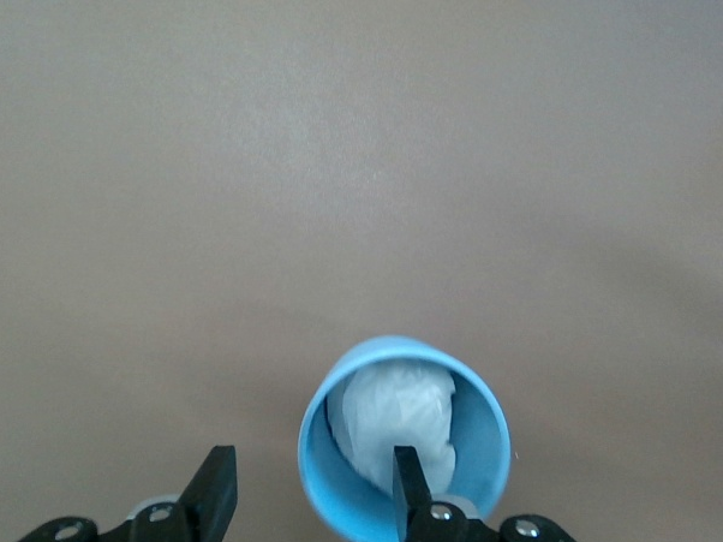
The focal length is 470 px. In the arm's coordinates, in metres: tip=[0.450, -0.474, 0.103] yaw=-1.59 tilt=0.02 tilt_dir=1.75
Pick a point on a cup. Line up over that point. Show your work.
Cup: pixel (353, 507)
Going straight down, the gripper lands at: (315, 455)
Gap right in the picture: about 0.014 m
Gap up in the picture: about -0.022 m
Picture right, in the arm's axes = (cos(yaw), sin(yaw)) = (cos(-1.59), sin(-1.59)) = (-0.019, -1.000)
Picture up, in the arm's axes = (-sin(yaw), cos(yaw)) = (1.000, -0.019)
Move = gap right * picture right + gap up * picture up = 0.014 * (-0.019, -1.000) + (-0.022) * (1.000, -0.019) = (-0.022, -0.014) m
Goal = tip + move = (0.450, -0.474) + (-0.022, -0.014) = (0.428, -0.488) m
Distance to move = sqrt((-0.022)^2 + (-0.014)^2) = 0.026 m
Lined up already (within 0.02 m)? 0.026 >= 0.02, so no
